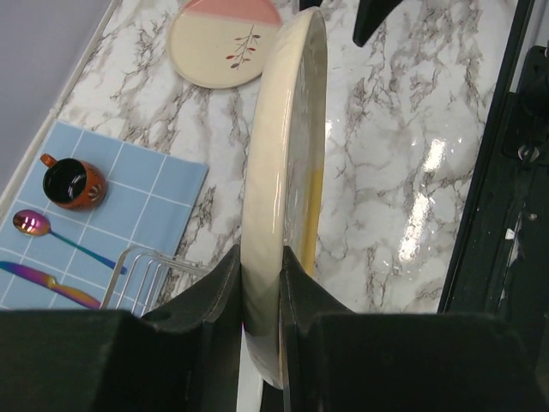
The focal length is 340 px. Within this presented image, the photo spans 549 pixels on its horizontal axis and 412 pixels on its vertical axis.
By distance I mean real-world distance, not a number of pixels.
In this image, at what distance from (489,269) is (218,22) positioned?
0.609m

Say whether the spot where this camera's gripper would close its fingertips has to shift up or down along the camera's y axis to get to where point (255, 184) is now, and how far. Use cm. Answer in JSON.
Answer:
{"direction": "up", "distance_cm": 2.7}

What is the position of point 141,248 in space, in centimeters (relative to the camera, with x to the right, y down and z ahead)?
(-21.5, 6.1, 53.4)

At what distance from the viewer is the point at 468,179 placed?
1.686ft

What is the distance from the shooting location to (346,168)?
53.4 cm

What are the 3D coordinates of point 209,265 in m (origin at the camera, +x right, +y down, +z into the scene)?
(-0.104, 0.086, 0.520)

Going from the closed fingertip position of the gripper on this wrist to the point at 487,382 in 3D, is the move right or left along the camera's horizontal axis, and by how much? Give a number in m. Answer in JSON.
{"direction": "right", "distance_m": 0.025}

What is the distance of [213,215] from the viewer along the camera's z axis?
537mm

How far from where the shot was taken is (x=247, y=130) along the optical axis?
0.564 metres

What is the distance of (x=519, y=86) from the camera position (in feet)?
1.744

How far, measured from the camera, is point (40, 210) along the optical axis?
1.848 feet

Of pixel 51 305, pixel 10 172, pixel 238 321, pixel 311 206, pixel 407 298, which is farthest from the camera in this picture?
pixel 10 172

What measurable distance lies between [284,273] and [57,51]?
2.258ft

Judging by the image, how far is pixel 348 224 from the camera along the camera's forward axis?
0.515 metres

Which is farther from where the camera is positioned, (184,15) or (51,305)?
(184,15)

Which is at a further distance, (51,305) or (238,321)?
(51,305)

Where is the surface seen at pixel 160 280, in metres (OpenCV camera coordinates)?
(-0.178, 0.107, 0.514)

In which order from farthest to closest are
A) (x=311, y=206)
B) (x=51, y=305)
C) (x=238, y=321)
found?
(x=51, y=305)
(x=311, y=206)
(x=238, y=321)

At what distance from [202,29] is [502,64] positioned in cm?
52.0

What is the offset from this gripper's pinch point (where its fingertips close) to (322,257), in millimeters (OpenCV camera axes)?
(76, 52, 359)

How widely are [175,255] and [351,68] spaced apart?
1.401 feet

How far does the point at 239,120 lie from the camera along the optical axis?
1.867 ft

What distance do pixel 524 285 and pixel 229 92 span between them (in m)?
0.545

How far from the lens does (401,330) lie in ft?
0.107

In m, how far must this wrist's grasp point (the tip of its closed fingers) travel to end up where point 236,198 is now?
0.397

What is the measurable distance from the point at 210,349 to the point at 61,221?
0.603 meters

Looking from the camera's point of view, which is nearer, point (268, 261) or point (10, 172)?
point (268, 261)
